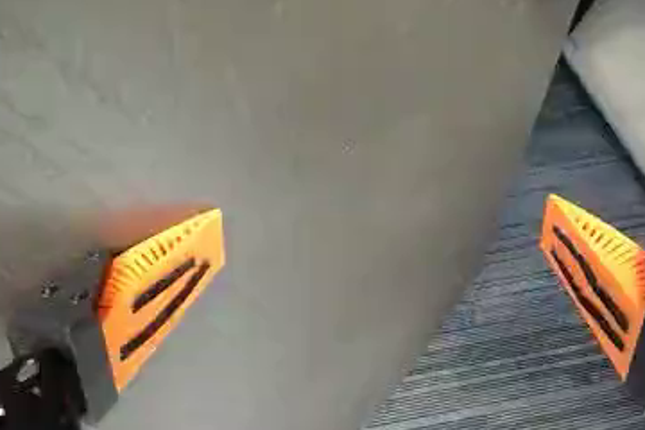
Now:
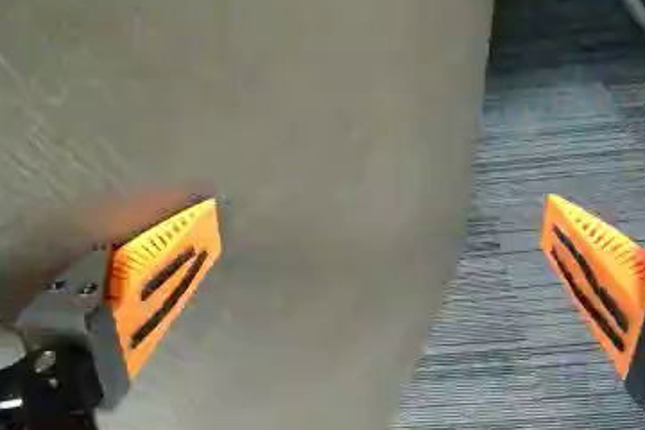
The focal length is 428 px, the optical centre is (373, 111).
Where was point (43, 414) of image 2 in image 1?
on the gripper
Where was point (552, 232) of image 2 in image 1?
on the gripper
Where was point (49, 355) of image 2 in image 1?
on the gripper
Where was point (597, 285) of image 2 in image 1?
on the gripper
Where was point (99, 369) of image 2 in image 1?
on the gripper
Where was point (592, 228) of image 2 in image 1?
on the gripper
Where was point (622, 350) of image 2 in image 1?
on the gripper
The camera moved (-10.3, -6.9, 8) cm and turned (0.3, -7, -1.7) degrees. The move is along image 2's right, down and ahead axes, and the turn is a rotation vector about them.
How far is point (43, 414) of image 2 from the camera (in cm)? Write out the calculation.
In image 1: it moves with the camera, so can't triangulate
Depth by eye ≈ 9.1 cm
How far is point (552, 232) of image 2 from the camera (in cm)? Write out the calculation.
In image 1: it moves with the camera, so can't triangulate
Depth by eye ≈ 17.3 cm
